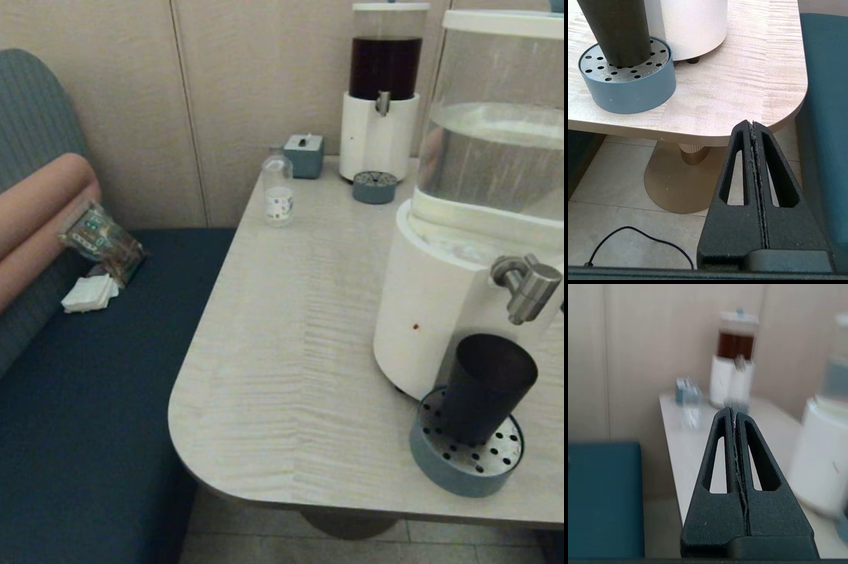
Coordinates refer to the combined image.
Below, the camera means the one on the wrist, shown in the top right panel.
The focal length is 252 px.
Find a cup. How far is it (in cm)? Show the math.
Position in the image: (615, 29)
Endpoints: (594, 35), (647, 26)
Size in the image = sqrt((647 - 594)^2 + (35 - 26)^2) = 54 px
True size ≈ 6.3 cm
Depth = focal length * true size / size in the image = 252 * 6.3 / 54 = 29.4 cm
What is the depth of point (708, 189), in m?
1.085
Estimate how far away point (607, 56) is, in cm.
31.8
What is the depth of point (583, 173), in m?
1.093
